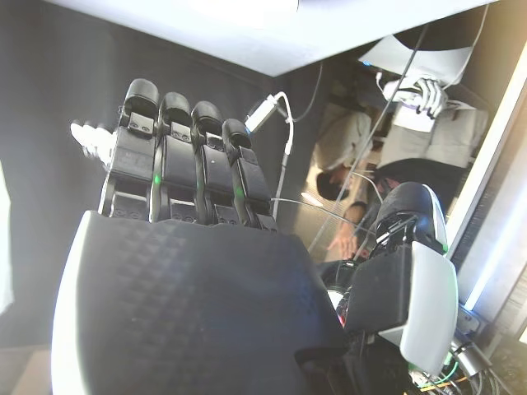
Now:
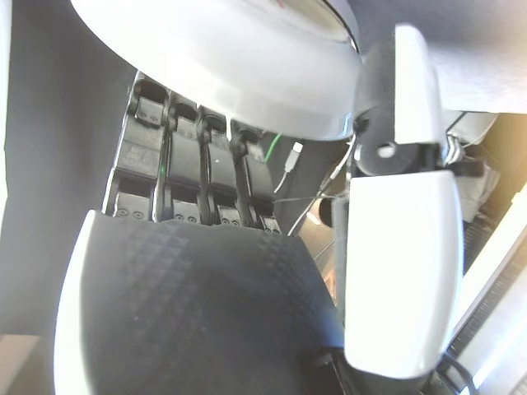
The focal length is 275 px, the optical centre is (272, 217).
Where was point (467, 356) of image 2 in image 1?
[465, 271]
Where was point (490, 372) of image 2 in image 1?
[488, 278]
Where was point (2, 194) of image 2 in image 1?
[4, 201]
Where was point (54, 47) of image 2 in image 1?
[28, 53]
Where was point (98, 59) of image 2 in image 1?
[72, 60]
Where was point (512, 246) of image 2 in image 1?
[492, 157]
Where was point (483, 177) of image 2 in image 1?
[471, 119]
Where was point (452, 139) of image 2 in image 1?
[431, 83]
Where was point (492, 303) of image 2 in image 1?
[482, 215]
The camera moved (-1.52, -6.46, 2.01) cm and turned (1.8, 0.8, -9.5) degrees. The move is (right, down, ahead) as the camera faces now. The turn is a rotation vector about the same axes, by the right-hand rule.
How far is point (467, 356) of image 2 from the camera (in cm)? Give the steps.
Same point in image 1: (465, 271)
Lens distortion: too large to triangulate
Depth ≈ 40.5 cm
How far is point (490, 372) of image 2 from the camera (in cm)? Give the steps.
Same point in image 1: (488, 278)
Lens distortion: too large to triangulate
Depth ≈ 37.3 cm
